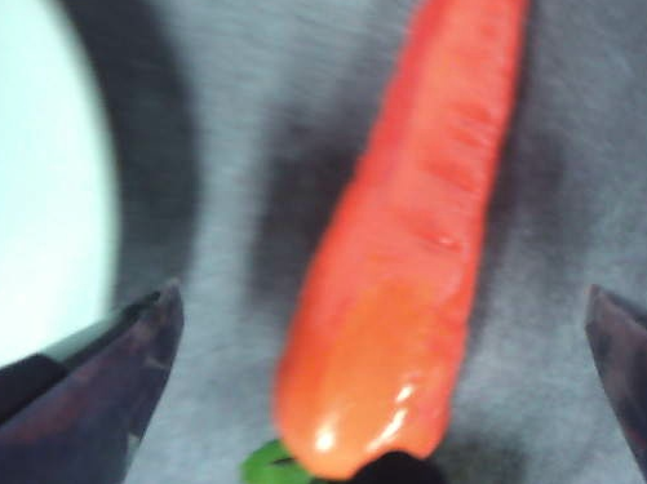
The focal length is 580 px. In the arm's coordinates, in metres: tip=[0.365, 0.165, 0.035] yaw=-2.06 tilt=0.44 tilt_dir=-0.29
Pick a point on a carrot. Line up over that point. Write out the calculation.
Carrot: pixel (410, 244)
Where the gripper would land: (386, 301)
Gap right in the image ≈ 0.005 m
Gap up in the image ≈ 0.013 m
Image right, in the arm's axes = (cos(yaw), sin(yaw)) = (cos(-2.06), sin(-2.06)) = (-0.470, -0.883)
Image up, in the arm's axes = (-sin(yaw), cos(yaw)) = (0.883, -0.470)
Move = gap right × image right + gap up × image up = 0.005 × (-0.470, -0.883) + 0.013 × (0.883, -0.470) = (0.009, -0.011) m
New position = tip + move = (0.365, 0.165) + (0.009, -0.011) = (0.374, 0.154) m
Length of the move = √(0.009² + (-0.011)²) = 0.014 m
Already lined up (within 0.02 m)? 0.014 < 0.02, so yes
